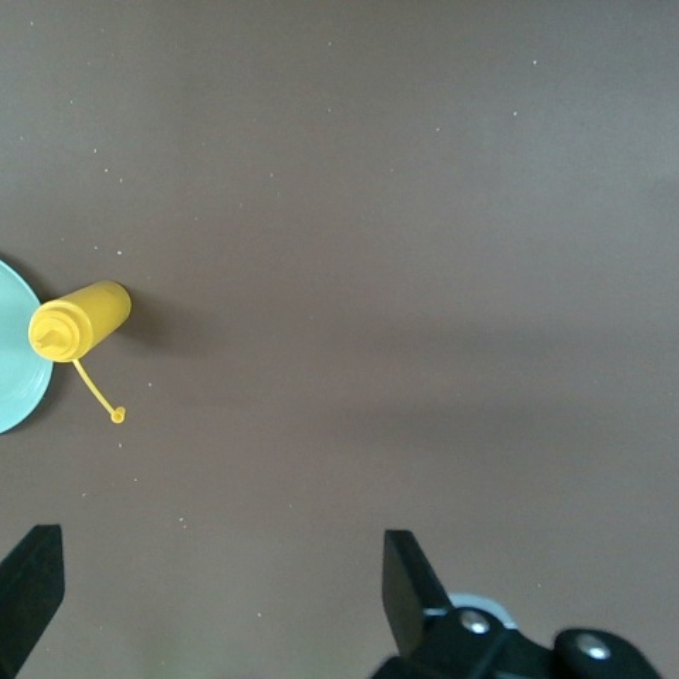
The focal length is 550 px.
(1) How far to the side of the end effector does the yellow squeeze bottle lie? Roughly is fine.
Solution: Left: 123 millimetres.
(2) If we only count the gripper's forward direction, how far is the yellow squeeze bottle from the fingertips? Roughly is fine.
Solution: 242 millimetres.
